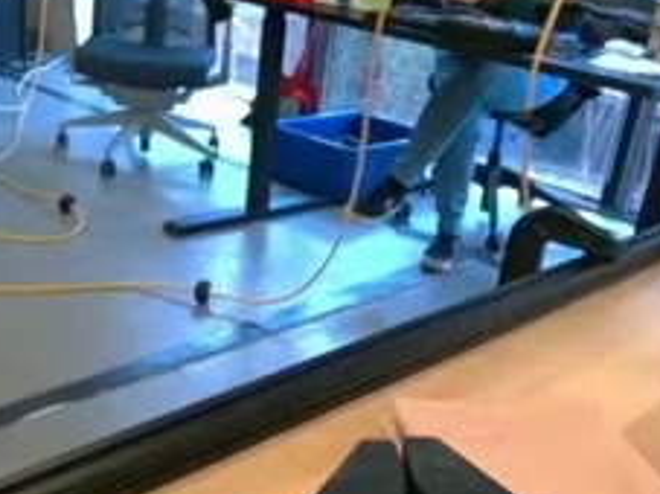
Question: More than 4 metres between the camera and the spot at pixel column 417, row 283?
Answer: no

Question: More than 1.9 metres between the camera and the spot at pixel column 280, row 24?
Answer: yes

Question: More than 2.1 metres between the camera and the spot at pixel column 469, row 158?
Answer: yes

Question: More than 2 metres between the camera and the spot at pixel column 254, row 143?
Answer: yes

Question: More than 2 metres between the camera and the spot at pixel column 321, row 47?
Answer: yes

Question: More than 2.3 metres between the camera and the spot at pixel column 106, row 42?
Answer: yes

Question: the depth at the spot at pixel column 181, row 393? (in metres) Number only.
Answer: 2.09

